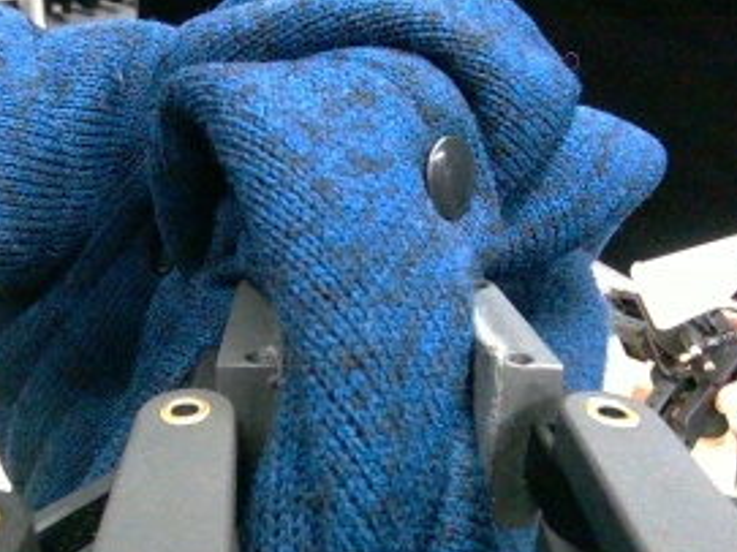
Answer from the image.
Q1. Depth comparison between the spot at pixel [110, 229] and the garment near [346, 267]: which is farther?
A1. spot at pixel [110, 229]

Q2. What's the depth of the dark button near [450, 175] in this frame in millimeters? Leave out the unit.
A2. 87

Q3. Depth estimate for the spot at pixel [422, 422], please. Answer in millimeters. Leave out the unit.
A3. 74

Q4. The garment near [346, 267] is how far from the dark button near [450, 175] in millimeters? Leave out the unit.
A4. 23

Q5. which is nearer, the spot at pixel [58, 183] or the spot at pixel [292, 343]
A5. spot at pixel [292, 343]

